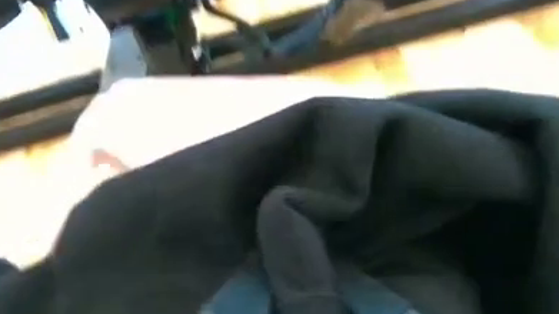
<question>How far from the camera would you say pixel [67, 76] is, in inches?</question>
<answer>Pixel [67, 76] sits about 19.7 in away.</answer>
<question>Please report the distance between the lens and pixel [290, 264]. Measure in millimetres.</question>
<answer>Somewhere near 86 mm.</answer>
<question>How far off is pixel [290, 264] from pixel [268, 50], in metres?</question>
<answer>They're about 0.389 m apart.</answer>
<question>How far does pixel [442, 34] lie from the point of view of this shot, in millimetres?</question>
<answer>445 mm from the camera.</answer>
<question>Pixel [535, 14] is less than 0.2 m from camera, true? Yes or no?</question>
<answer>no</answer>
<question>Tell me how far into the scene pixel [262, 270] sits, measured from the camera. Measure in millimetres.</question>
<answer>I'd say 89 mm.</answer>
